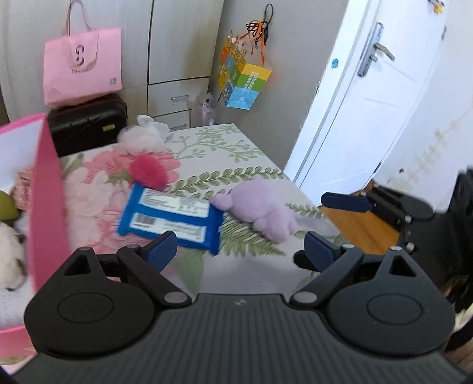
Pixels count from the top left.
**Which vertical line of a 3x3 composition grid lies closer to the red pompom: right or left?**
Left.

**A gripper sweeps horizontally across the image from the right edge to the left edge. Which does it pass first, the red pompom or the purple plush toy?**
The purple plush toy.

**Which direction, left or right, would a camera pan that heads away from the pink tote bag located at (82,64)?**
Right.

